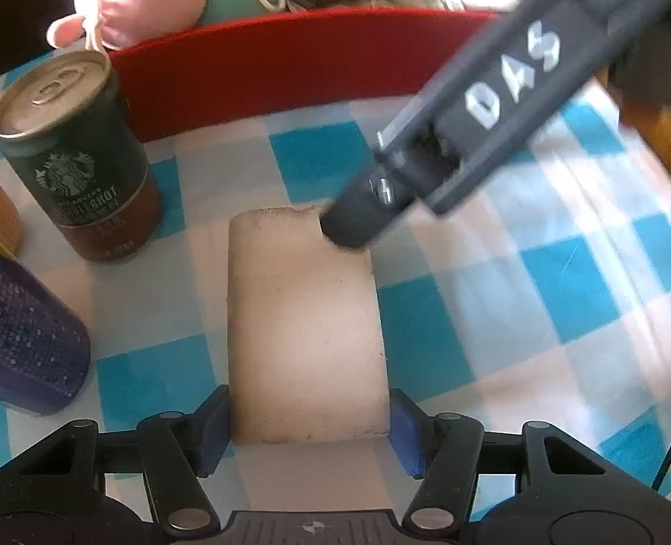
- Do you think point (341, 331) or point (121, 347) is closer to the camera? Reply in plain English.
- Of point (341, 331) and point (121, 347), the camera is closer to point (341, 331).
- Do you think point (298, 348) or point (145, 290) is closer to the camera? Reply in plain English.
- Of point (298, 348) and point (145, 290), the camera is closer to point (298, 348).
- Do you think point (496, 346) or point (496, 198) is closer to the camera? Reply in plain English.
- Of point (496, 346) and point (496, 198), the camera is closer to point (496, 346).
- From the camera, how far is point (209, 286)? Reply in plain English.
- Point (209, 286) has a depth from the camera of 7.2 inches.
- I want to know how far point (496, 198) is from point (341, 331). Reply in plain English.
- Going straight from point (496, 198) to point (341, 331) covers 5.3 inches.
